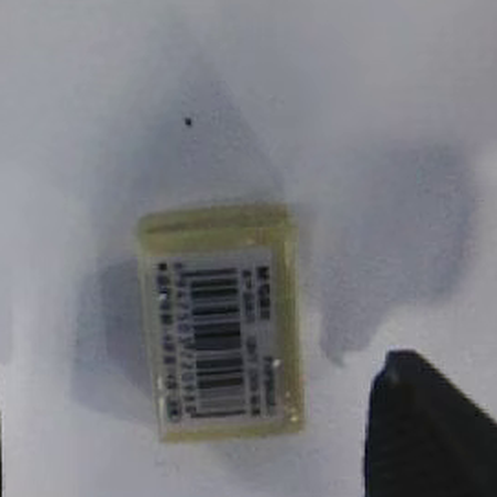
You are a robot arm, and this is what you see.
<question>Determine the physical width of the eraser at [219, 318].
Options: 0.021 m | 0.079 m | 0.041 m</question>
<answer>0.021 m</answer>
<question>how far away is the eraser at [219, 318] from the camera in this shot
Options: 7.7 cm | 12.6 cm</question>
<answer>12.6 cm</answer>
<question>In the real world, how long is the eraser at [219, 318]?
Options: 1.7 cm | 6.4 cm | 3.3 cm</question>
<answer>3.3 cm</answer>
